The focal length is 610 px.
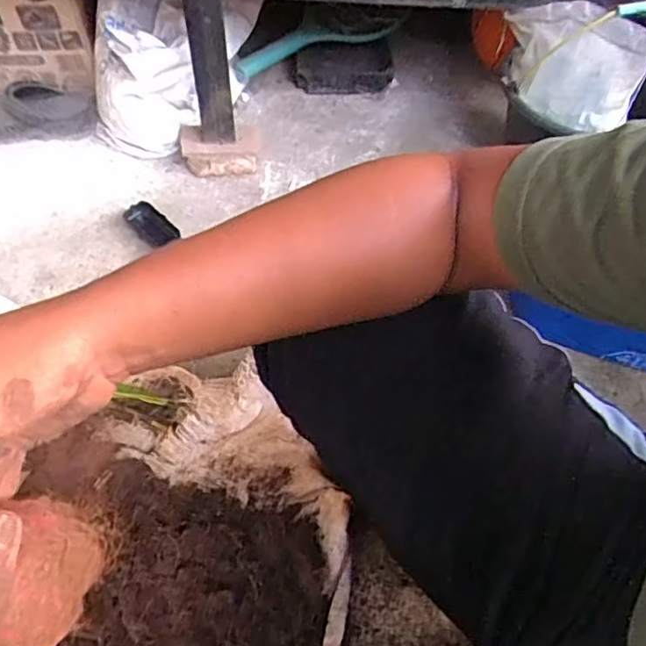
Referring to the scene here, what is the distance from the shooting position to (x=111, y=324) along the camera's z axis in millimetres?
299

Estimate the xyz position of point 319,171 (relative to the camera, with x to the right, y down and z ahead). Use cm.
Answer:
(-0.5, -27.8, 111.1)

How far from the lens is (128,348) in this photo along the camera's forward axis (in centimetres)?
31.2

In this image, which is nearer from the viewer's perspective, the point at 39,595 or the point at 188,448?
the point at 39,595

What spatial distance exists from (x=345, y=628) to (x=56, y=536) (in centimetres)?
49.3

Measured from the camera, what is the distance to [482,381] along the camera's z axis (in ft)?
1.55

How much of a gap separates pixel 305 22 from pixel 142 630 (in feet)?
3.27

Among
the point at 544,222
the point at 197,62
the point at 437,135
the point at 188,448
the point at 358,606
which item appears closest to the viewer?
the point at 544,222

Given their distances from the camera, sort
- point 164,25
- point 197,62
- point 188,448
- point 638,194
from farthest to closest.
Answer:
point 164,25 → point 197,62 → point 188,448 → point 638,194

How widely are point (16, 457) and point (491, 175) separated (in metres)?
0.31

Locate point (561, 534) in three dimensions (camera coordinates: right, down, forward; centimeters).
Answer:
(18.6, 16.5, 47.0)

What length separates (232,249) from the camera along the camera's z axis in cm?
33.9

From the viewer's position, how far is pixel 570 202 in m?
0.32

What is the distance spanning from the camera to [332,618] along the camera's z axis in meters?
0.71

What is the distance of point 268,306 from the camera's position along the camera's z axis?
0.36m

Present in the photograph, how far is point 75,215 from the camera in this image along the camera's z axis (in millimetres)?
1034

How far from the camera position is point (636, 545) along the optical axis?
1.481ft

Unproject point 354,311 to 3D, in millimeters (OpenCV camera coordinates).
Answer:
(20, -8, 388)

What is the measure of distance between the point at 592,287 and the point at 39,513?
0.32 m

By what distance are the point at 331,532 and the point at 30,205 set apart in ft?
2.44

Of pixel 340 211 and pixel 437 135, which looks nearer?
pixel 340 211

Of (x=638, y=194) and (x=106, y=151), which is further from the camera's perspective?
(x=106, y=151)

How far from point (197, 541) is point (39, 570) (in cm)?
43.4
